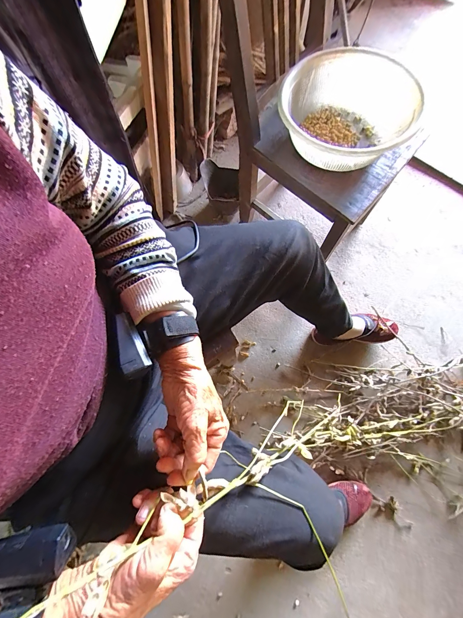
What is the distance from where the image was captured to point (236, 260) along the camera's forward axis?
0.423m

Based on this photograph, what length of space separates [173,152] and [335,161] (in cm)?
54.9

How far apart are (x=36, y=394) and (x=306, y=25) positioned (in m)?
1.096

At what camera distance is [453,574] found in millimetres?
640

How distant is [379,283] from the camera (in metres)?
0.856

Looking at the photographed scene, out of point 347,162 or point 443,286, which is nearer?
point 347,162

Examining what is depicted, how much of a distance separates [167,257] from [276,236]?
0.211 m

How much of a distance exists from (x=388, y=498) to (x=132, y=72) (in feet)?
4.470

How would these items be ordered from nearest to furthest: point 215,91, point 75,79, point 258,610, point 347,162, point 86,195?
point 86,195 < point 75,79 < point 347,162 < point 258,610 < point 215,91

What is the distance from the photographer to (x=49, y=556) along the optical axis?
217 millimetres

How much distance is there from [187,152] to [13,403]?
1008mm

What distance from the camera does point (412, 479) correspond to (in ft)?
2.231

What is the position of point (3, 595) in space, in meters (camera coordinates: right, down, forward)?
(-0.181, 0.227, 0.210)

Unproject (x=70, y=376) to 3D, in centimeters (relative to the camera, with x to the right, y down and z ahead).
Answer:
(-13.8, 5.7, 22.5)

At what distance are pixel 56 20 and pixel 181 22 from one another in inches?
23.95

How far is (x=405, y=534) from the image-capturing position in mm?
663

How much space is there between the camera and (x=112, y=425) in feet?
0.995

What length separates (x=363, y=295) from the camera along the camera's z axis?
2.770ft

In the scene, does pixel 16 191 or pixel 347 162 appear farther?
pixel 347 162

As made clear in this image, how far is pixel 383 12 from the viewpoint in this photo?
1.262 metres

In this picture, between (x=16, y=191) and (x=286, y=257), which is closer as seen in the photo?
(x=16, y=191)

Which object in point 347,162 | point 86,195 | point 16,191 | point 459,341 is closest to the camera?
point 16,191

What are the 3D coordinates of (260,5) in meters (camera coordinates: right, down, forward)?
(0.058, -0.598, 0.521)
